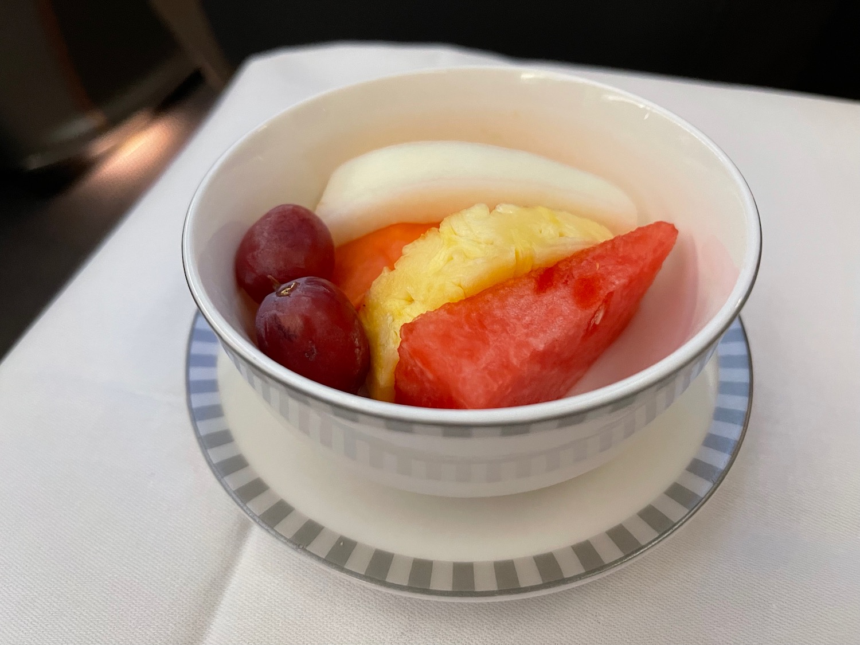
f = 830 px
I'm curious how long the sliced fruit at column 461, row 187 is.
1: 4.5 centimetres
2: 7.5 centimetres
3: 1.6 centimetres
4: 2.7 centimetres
2
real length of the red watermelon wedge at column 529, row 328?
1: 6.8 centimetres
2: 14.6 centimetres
1
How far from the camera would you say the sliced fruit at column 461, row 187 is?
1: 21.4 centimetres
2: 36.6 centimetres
1
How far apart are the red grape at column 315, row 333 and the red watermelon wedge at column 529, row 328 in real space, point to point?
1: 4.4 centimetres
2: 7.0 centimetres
1
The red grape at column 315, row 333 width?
1.9 centimetres
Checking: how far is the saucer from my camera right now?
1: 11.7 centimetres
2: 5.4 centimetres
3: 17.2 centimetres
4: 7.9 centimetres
3
